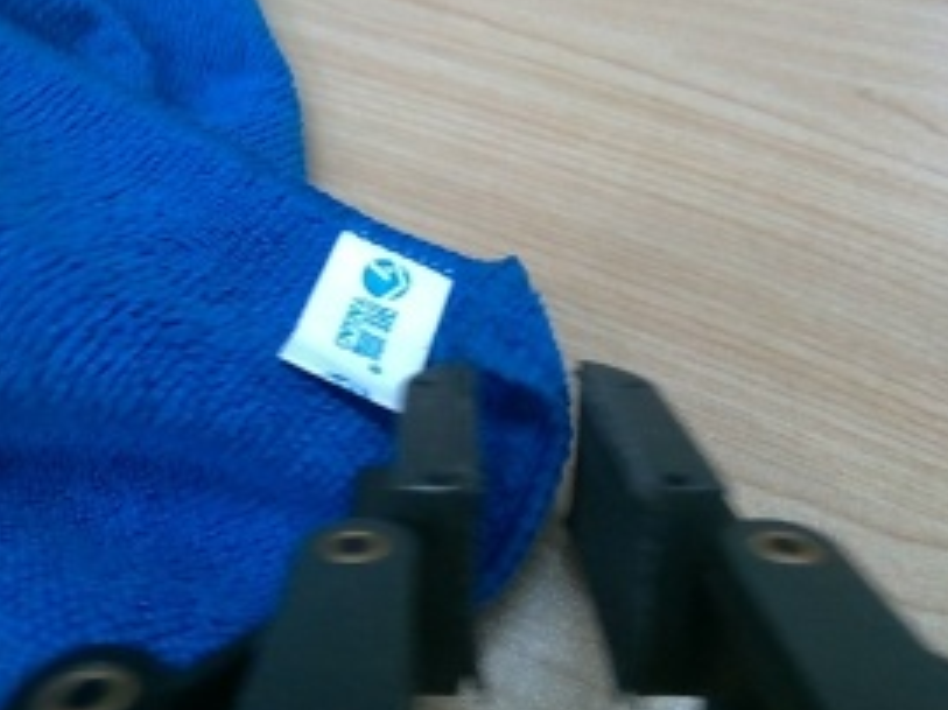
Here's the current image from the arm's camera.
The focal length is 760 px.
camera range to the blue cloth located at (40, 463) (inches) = 3.9
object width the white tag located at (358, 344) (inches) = 0.8
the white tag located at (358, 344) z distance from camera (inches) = 4.2
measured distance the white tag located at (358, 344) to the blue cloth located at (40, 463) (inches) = 1.8
